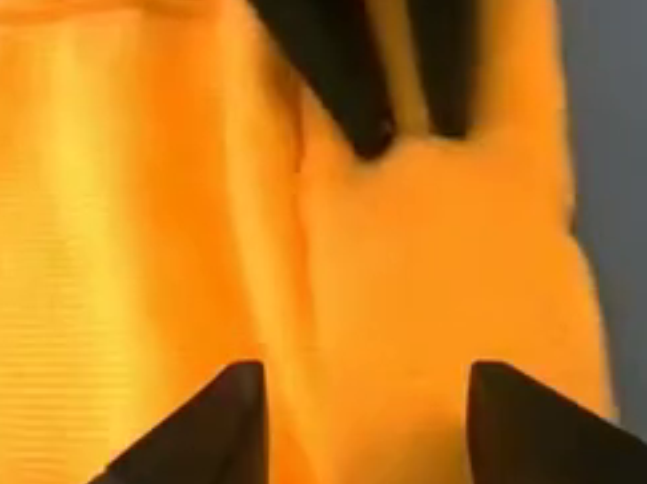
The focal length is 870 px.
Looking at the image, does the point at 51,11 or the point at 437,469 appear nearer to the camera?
the point at 437,469

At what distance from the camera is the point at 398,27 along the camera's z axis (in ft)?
0.53

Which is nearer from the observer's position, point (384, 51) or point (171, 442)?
point (171, 442)

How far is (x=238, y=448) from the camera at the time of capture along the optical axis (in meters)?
0.08

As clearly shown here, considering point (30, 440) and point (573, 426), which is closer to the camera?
point (573, 426)

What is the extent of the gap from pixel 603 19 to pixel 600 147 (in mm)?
29

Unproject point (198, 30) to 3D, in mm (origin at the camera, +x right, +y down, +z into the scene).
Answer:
(-28, -47, 191)

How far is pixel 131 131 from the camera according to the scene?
0.610 feet

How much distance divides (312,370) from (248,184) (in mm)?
41

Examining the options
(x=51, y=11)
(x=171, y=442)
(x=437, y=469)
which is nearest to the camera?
(x=171, y=442)

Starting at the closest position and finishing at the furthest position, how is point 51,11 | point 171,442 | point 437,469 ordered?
point 171,442, point 437,469, point 51,11

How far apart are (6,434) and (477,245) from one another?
99 mm

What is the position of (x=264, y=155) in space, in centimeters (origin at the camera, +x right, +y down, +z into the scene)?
(-1.2, -1.7, 17.3)

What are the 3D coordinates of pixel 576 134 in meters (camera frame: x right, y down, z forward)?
(0.050, -0.021, 0.173)

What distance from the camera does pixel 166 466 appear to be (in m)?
0.07

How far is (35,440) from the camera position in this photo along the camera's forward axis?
168 mm

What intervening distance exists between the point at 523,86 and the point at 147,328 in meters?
0.09

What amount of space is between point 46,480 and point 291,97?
0.296 ft

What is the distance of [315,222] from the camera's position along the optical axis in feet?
0.54

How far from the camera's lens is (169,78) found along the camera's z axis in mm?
189

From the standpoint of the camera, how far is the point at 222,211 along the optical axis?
17.5cm

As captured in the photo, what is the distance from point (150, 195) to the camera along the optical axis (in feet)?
0.59

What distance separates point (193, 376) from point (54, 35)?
9.0cm
